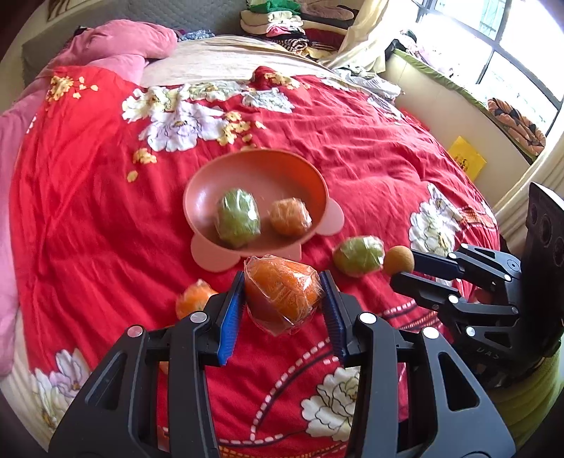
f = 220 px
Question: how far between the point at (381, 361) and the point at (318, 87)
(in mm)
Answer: 637

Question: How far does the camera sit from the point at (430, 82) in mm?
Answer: 1126

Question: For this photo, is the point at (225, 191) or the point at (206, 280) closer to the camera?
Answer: point at (206, 280)

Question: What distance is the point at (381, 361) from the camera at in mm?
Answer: 53

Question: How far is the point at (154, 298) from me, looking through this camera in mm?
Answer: 161

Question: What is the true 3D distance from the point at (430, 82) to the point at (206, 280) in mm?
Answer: 1953

